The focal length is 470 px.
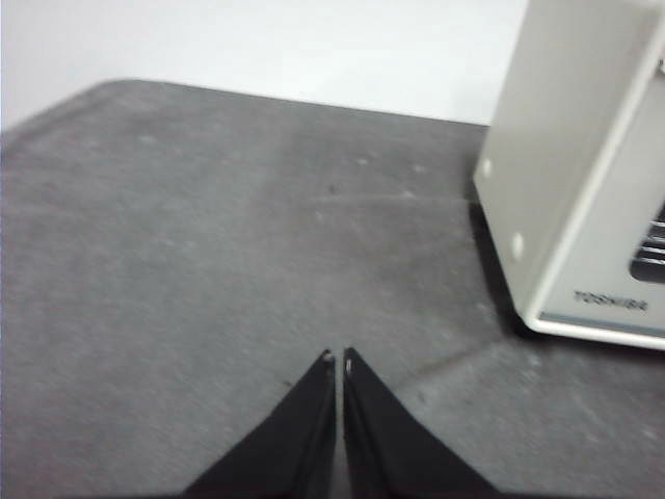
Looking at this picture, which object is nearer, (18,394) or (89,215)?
(18,394)

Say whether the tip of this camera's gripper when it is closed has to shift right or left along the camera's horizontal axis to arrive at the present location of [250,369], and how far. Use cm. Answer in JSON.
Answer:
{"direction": "left", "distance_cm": 5.0}

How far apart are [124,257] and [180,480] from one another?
174 millimetres

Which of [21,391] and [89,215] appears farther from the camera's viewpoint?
[89,215]

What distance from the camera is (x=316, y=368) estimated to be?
10.7 cm

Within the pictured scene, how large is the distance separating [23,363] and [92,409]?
5.1cm

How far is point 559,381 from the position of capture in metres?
0.277

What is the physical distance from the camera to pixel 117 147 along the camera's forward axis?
46.9 centimetres

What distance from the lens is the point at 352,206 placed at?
1.401 ft

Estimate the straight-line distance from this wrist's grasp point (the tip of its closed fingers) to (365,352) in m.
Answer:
0.157

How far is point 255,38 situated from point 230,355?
493mm

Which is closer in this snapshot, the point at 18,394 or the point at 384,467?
the point at 384,467

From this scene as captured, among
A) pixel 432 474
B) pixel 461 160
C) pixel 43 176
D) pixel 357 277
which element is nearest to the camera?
pixel 432 474

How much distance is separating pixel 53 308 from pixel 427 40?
54.1 cm

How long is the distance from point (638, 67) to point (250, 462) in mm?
222

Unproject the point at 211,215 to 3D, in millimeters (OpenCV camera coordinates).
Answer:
(-105, -28, 384)

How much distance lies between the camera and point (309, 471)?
0.077 metres

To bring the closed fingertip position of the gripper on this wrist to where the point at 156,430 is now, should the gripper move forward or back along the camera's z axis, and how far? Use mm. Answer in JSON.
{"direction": "forward", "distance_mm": 97}

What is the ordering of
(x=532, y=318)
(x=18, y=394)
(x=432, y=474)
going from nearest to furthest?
1. (x=432, y=474)
2. (x=18, y=394)
3. (x=532, y=318)

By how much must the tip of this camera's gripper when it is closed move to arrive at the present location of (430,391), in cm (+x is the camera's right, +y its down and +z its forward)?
(4.8, 4.8, 13.6)

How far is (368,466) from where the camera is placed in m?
0.078

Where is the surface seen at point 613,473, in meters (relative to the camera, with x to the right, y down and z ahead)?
(0.133, 0.109, 0.230)

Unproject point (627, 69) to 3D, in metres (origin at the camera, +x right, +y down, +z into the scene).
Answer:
(0.127, -0.080, 0.210)

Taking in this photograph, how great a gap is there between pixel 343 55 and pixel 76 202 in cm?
40.0

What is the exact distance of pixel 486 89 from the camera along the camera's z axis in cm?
65.5

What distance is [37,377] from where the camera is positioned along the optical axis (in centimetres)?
23.7

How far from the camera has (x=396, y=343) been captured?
0.286 m
